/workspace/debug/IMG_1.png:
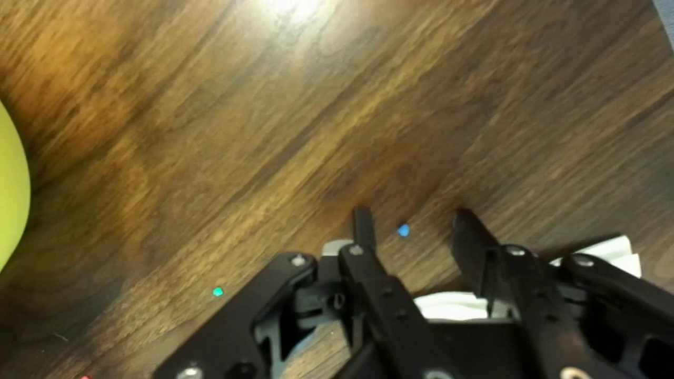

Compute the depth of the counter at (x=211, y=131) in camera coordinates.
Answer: 163 mm
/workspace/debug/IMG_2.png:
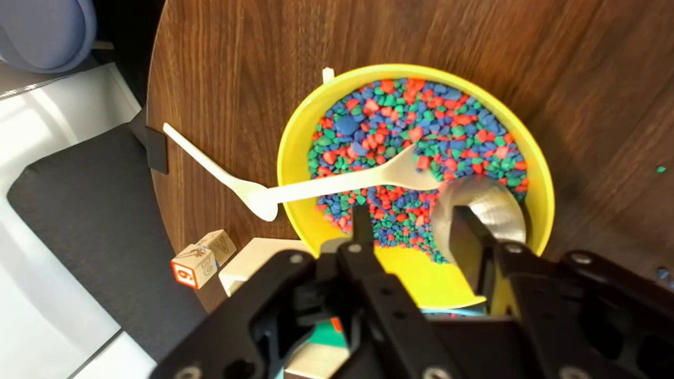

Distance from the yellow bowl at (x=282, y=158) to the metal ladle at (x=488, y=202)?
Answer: 135 mm
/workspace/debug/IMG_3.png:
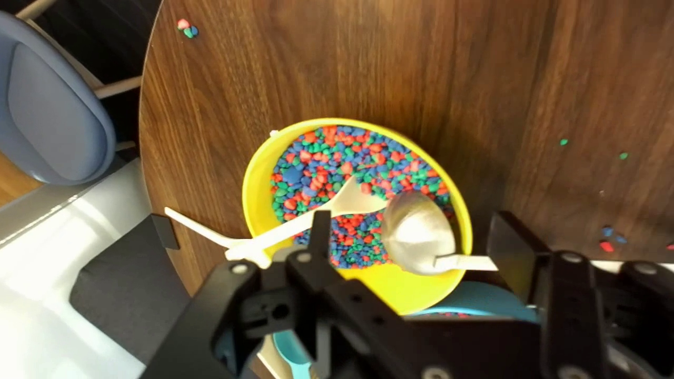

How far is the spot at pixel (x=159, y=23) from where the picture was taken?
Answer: 324 mm
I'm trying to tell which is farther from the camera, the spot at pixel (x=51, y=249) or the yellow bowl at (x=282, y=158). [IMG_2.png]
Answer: the spot at pixel (x=51, y=249)
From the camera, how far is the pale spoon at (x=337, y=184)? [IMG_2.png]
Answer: 257 mm
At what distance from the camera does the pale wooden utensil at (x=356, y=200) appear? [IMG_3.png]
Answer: 309 mm
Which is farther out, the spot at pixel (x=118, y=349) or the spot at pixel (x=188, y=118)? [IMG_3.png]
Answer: the spot at pixel (x=118, y=349)
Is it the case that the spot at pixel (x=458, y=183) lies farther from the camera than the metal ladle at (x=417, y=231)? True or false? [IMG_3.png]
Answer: true
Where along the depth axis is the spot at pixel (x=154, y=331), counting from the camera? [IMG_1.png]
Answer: 190 mm
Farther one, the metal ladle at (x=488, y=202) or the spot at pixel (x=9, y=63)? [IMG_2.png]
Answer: the spot at pixel (x=9, y=63)
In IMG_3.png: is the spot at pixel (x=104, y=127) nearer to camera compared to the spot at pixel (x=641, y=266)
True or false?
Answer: false
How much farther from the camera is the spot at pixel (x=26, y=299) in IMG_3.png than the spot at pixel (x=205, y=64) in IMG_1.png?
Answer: 1257 mm
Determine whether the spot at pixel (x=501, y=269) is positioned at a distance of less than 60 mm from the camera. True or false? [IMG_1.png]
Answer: false
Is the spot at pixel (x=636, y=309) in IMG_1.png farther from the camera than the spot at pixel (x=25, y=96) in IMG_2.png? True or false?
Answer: false
